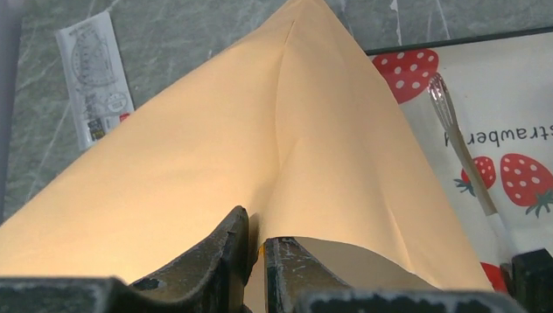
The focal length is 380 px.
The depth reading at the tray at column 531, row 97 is 387 mm.
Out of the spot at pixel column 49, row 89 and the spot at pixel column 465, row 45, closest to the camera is the spot at pixel column 465, row 45.
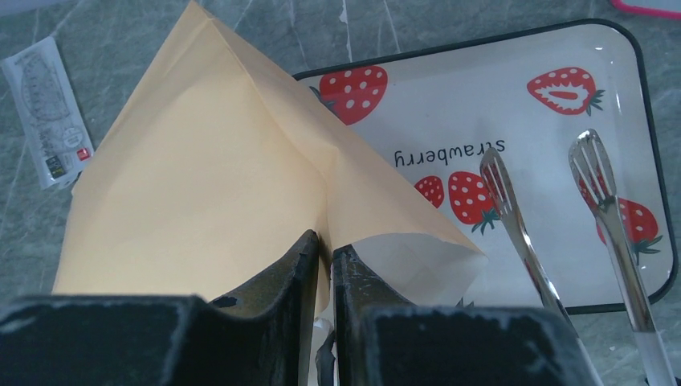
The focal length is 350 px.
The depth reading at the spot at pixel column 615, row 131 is 323 mm.
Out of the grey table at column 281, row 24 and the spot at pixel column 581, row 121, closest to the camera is the spot at pixel column 581, row 121.
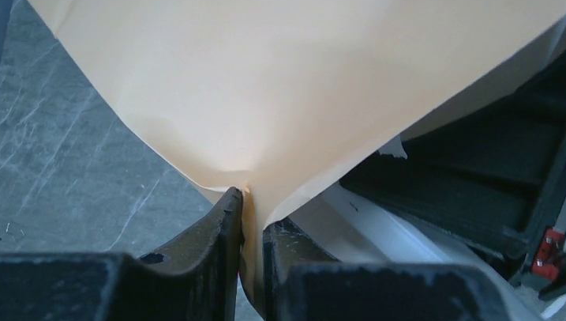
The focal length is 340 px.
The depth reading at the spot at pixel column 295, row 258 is 73 mm.
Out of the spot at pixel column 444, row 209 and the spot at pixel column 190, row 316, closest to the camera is the spot at pixel column 190, row 316.
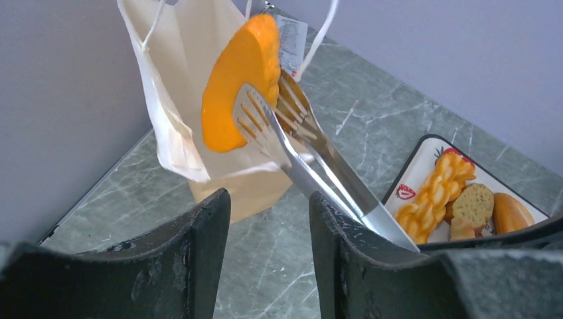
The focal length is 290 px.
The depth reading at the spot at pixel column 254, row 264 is 443 mm.
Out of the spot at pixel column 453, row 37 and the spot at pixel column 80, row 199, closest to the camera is the spot at pixel column 80, row 199.
